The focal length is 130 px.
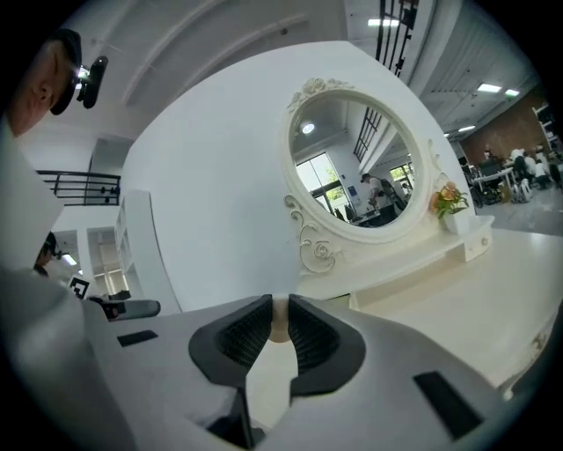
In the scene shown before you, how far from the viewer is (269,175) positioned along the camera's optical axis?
0.536 metres

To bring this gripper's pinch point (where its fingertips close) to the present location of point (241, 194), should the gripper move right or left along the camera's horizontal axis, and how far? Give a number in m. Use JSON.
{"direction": "left", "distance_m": 0.178}

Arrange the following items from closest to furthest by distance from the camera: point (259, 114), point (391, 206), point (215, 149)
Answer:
point (391, 206) < point (259, 114) < point (215, 149)

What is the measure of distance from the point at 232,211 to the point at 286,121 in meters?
0.460

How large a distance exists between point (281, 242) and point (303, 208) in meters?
0.171

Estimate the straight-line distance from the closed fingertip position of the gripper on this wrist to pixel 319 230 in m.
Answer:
0.370

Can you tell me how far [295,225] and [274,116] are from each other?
1.685ft

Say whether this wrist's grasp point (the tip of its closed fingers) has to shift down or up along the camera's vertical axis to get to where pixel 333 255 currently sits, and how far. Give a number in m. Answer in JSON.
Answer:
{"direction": "down", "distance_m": 0.044}

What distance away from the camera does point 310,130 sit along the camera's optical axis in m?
0.467

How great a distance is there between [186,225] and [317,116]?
3.029ft

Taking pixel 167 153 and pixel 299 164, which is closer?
pixel 299 164

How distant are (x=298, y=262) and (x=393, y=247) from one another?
351 millimetres

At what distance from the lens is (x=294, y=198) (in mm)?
473

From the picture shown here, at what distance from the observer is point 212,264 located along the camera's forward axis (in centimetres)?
67.8

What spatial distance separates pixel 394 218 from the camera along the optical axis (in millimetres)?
378

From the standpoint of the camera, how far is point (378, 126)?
381mm

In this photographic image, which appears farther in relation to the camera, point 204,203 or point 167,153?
point 167,153

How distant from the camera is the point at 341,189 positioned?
0.449 m

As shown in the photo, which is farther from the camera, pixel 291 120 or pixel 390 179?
pixel 291 120

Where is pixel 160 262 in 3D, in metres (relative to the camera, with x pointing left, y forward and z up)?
(1.044, 0.881, -0.304)

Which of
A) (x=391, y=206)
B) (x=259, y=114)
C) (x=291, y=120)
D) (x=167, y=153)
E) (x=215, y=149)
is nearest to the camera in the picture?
(x=391, y=206)

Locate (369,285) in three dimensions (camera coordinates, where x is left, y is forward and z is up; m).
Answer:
(-0.238, 0.301, -0.160)

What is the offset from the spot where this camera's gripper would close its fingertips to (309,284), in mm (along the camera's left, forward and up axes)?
(-103, 330, -148)

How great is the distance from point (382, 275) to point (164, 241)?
135.0cm

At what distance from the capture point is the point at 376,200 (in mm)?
407

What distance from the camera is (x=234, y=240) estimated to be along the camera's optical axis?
0.613 meters

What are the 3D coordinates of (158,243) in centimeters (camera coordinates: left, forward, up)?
(107.8, 90.6, -14.7)
